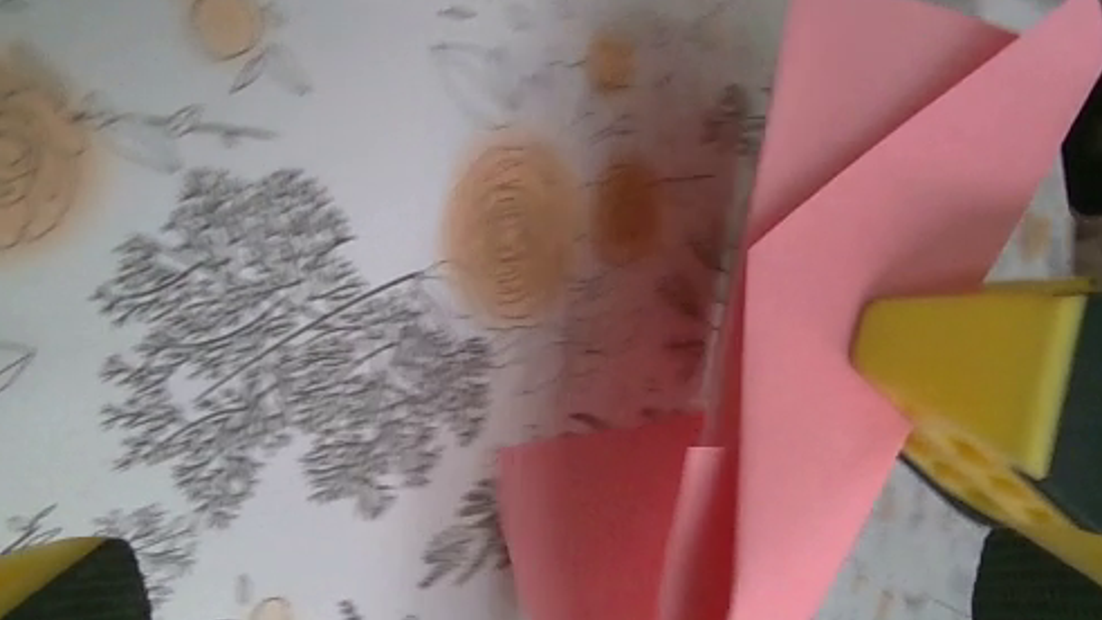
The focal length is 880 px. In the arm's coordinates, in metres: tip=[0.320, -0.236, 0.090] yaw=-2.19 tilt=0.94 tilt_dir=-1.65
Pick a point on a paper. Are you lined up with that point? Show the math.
Paper: pixel (919, 120)
Going straight down, the gripper lands at: (204, 459)
Gap right in the picture: about 0.114 m
Gap up in the picture: about 0.058 m
Picture right, in the arm's axes = (cos(yaw), sin(yaw)) = (cos(-2.19), sin(-2.19)) = (-0.580, -0.814)
Picture up, in the arm's axes = (-sin(yaw), cos(yaw)) = (0.814, -0.580)
Move = gap right * picture right + gap up * picture up = 0.114 * (-0.580, -0.814) + 0.058 * (0.814, -0.580) = (-0.019, -0.126) m
Target = tip + move = (0.320, -0.236) + (-0.019, -0.126) = (0.301, -0.362) m
Length of the move = sqrt((-0.019)^2 + (-0.126)^2) = 0.127 m
Lined up (within 0.02 m)? 0.127 >= 0.02, so no
